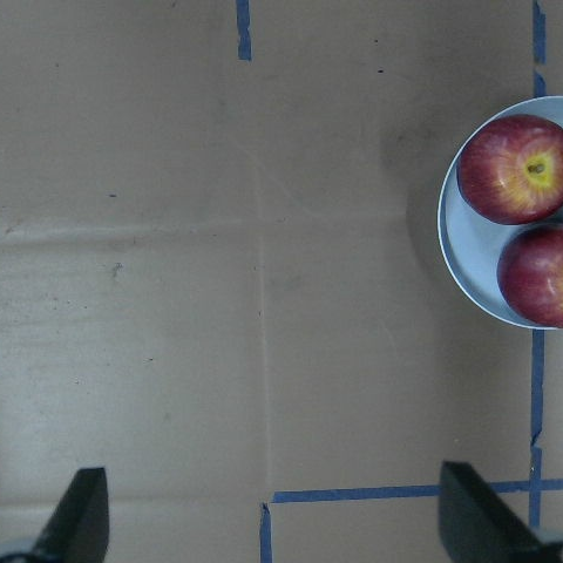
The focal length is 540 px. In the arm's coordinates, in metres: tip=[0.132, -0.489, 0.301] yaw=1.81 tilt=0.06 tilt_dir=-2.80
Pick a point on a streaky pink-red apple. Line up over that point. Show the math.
Streaky pink-red apple: pixel (517, 167)
Where the gripper would land: (250, 336)
Error right in the picture ≈ 0.184 m
Error up in the picture ≈ 0.123 m
Picture right, in the arm's axes = (cos(yaw), sin(yaw)) = (cos(1.81), sin(1.81)) = (-0.237, 0.972)
Picture up, in the arm's axes = (-sin(yaw), cos(yaw)) = (-0.972, -0.237)
Move = error right × picture right + error up × picture up = 0.184 × (-0.237, 0.972) + 0.123 × (-0.972, -0.237) = (-0.163, 0.150) m
New position = tip + move = (0.132, -0.489) + (-0.163, 0.150) = (-0.031, -0.339) m
Length of the move = √((-0.163)² + 0.150²) = 0.222 m
Lined up before moving (within 0.02 m)? 0.222 ≥ 0.02, so no
